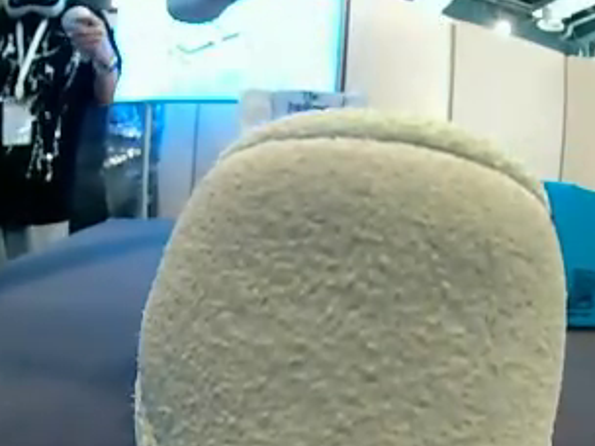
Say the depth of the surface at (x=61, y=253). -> About 20.8 in from the camera.
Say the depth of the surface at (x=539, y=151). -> About 84.8 in from the camera.
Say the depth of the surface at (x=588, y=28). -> About 164.1 in from the camera.
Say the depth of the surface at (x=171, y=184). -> About 84.4 in from the camera.
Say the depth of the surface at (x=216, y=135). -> About 82.6 in from the camera.
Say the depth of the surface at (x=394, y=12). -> About 74.4 in from the camera.
